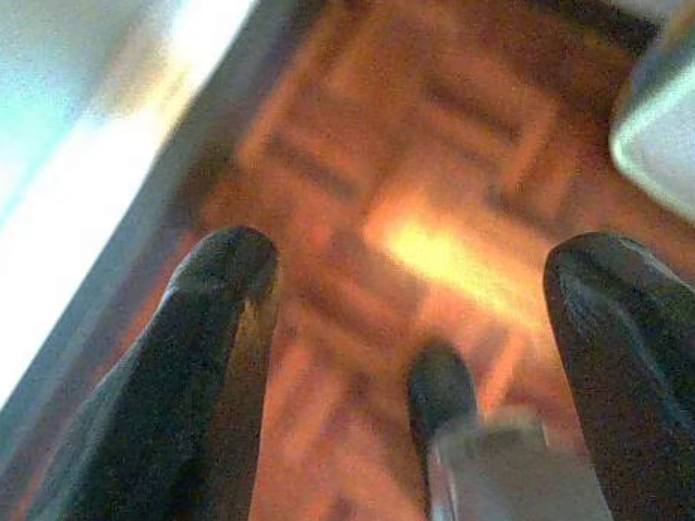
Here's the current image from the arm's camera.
Q1. Tell me the distance from the camera to the spot at (38,346). Answer in a sentence.
A1. Along the camera's viewing axis, the spot at (38,346) is 0.586 m out.

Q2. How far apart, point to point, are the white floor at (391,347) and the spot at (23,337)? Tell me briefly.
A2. No white floor in view, so I can't say.

Q3. Where in the image can you see the wood floor?
A3. (444,168)

Q4. Would you say the spot at (385,172) or the spot at (27,199) is farther from the camera? Answer in a sentence.
A4. Comparing the spot at (27,199) and the spot at (385,172), the more distant object is the spot at (385,172).

